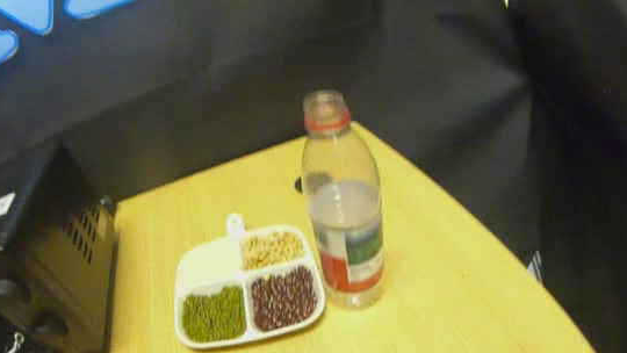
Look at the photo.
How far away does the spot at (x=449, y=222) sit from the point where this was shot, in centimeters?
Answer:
44.7 cm
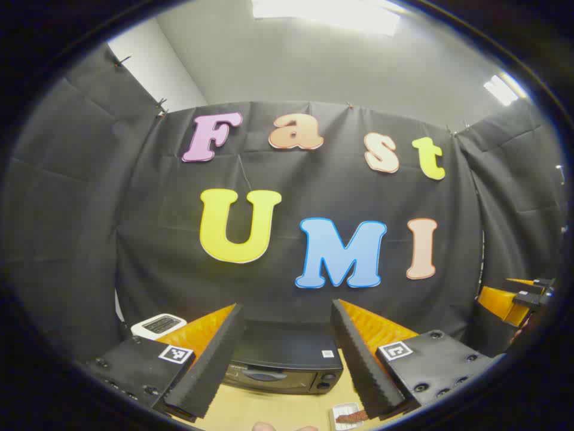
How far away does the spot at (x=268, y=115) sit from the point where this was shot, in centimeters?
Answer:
90.1 cm
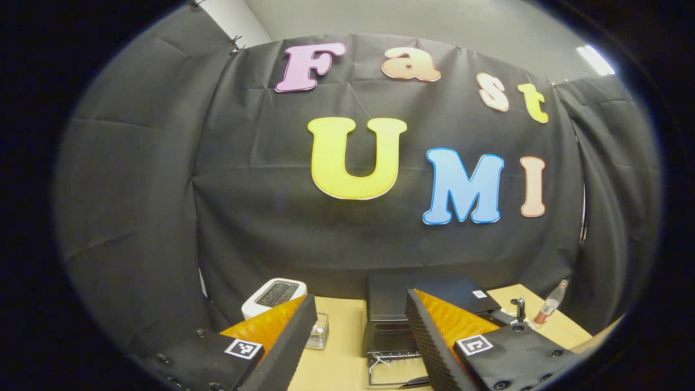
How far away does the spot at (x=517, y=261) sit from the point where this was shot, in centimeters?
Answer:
66.8 cm
